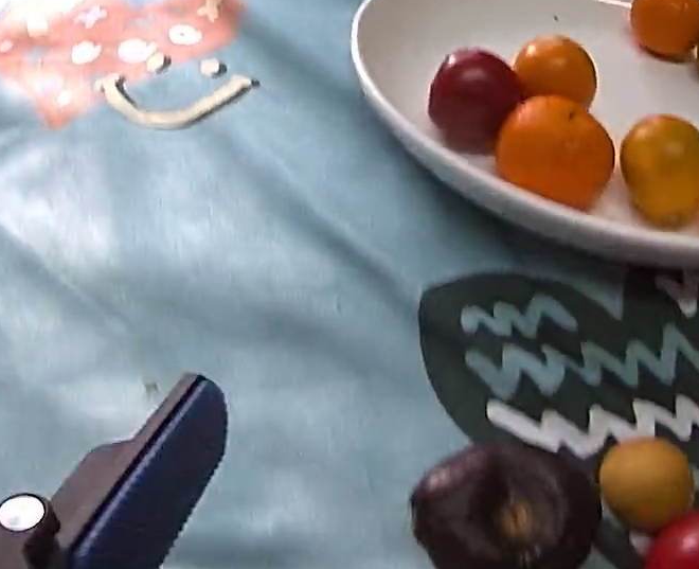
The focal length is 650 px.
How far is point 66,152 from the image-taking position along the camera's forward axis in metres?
0.268

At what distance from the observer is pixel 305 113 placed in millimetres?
289

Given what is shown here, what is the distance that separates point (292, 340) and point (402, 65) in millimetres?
149

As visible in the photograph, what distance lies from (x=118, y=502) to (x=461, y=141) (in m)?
0.201

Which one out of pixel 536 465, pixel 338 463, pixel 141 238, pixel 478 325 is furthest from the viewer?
pixel 141 238

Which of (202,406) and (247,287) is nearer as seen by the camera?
(202,406)

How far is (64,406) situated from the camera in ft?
0.628

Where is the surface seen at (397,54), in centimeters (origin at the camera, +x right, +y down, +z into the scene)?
(2.1, -10.7, 29.1)

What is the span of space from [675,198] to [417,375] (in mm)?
115

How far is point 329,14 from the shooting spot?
344 millimetres

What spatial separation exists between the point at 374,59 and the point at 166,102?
0.332 ft

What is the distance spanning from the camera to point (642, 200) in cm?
22.2

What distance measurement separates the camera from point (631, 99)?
0.293 m

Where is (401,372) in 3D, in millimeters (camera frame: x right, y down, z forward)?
(16, 27, 203)

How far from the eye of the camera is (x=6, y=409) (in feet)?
0.621

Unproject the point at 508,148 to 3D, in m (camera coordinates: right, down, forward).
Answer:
(0.056, -0.048, 0.223)

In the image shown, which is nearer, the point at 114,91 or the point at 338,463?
the point at 338,463

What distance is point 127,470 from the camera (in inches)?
3.54

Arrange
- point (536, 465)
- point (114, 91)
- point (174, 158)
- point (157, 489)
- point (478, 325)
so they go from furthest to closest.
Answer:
point (114, 91) > point (174, 158) > point (478, 325) > point (536, 465) > point (157, 489)

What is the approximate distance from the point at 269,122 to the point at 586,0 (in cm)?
21.1

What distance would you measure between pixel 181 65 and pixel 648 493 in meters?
0.284

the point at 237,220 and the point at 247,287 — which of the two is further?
the point at 237,220

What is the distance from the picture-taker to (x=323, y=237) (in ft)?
0.774
